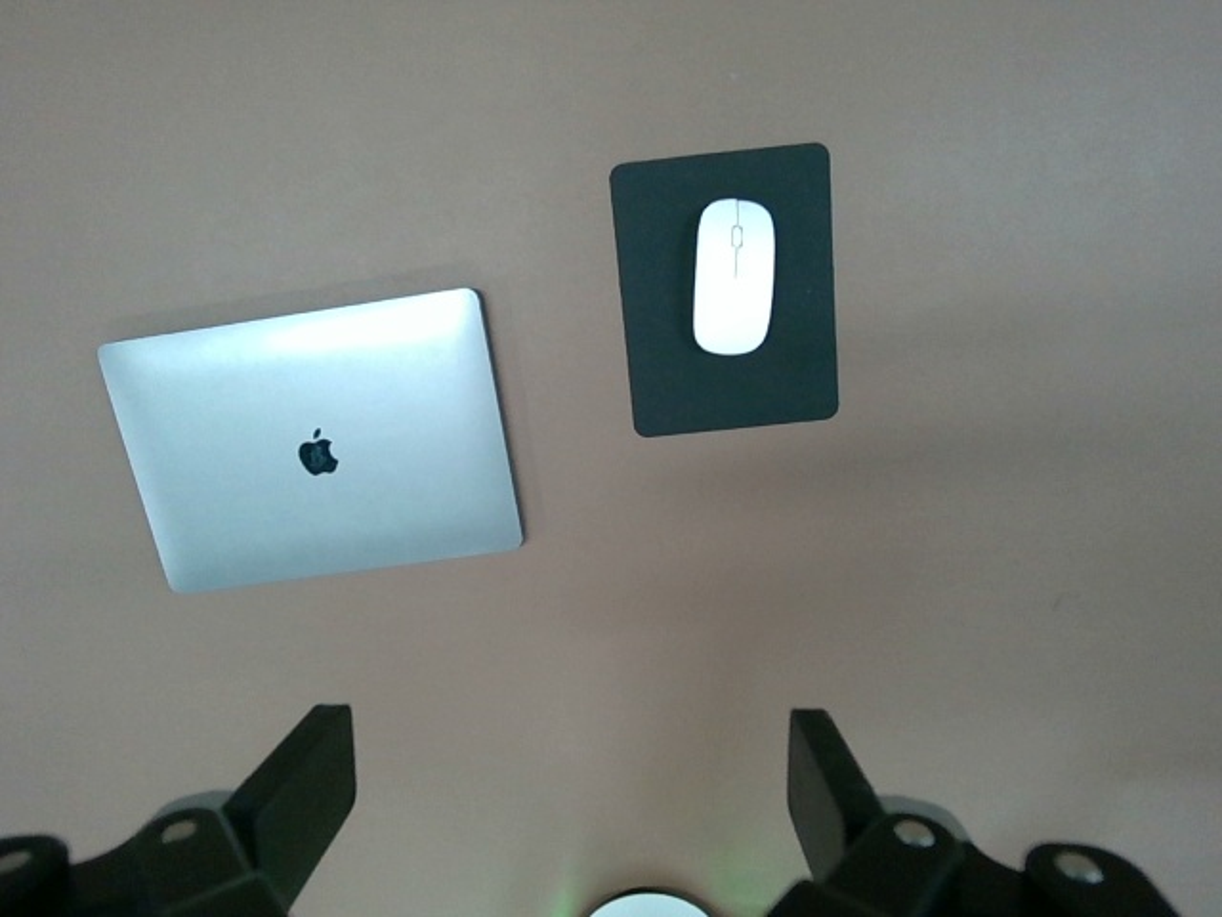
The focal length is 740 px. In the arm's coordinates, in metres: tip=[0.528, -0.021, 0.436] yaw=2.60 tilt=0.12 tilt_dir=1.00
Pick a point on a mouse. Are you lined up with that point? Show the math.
Mouse: pixel (736, 237)
Where the gripper would land: (605, 432)
Error right in the image: about 0.099 m
Error up in the image: about 0.146 m
Image right, in the arm's axes = (cos(yaw), sin(yaw)) = (cos(2.60), sin(2.60)) = (-0.857, 0.516)
Image up, in the arm's axes = (-sin(yaw), cos(yaw)) = (-0.516, -0.857)
Move = error right * image right + error up * image up = 0.099 * (-0.857, 0.516) + 0.146 * (-0.516, -0.857) = (-0.160, -0.074) m
Target = tip + move = (0.528, -0.021) + (-0.160, -0.074) = (0.368, -0.095) m
Distance to move = sqrt((-0.160)^2 + (-0.074)^2) = 0.176 m
Lined up (within 0.02 m)? 0.176 >= 0.02, so no
